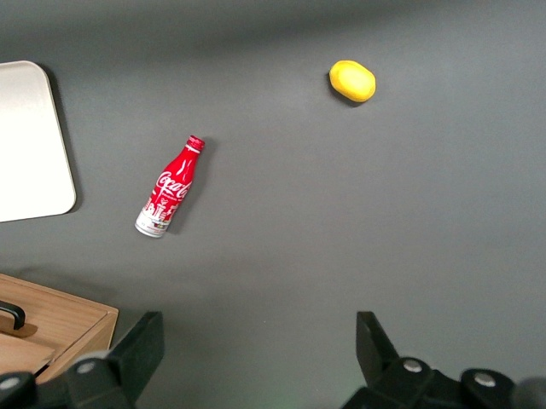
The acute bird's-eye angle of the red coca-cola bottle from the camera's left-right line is 60 degrees.
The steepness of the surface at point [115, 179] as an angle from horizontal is 0 degrees.
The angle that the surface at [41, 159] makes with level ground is 0 degrees.
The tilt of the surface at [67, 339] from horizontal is 87 degrees.
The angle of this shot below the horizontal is 80 degrees.
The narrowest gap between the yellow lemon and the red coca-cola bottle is 9.4 in.
